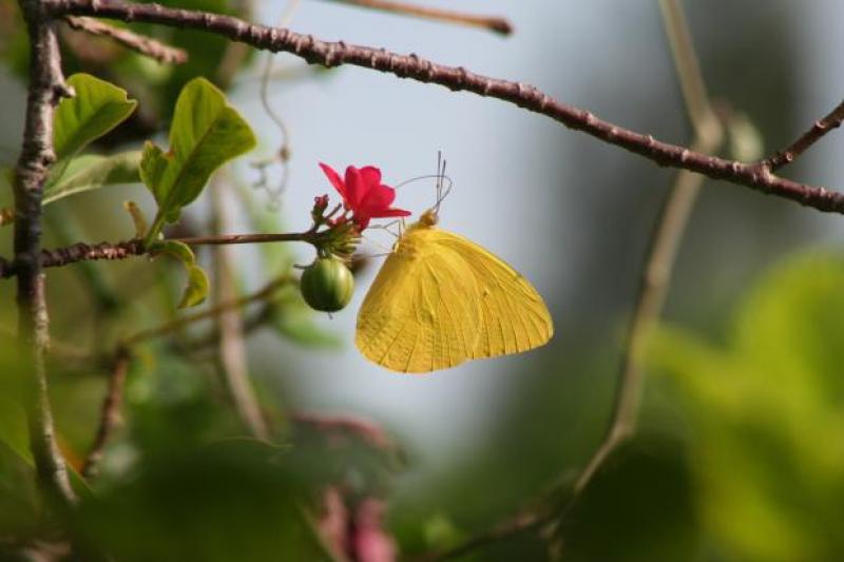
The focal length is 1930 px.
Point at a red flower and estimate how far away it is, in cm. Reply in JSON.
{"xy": [364, 194], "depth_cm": 36.9}
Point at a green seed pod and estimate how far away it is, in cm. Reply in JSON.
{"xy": [327, 285], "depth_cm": 37.1}
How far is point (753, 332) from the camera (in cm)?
33.5
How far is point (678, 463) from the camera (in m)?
0.266
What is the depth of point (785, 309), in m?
0.332
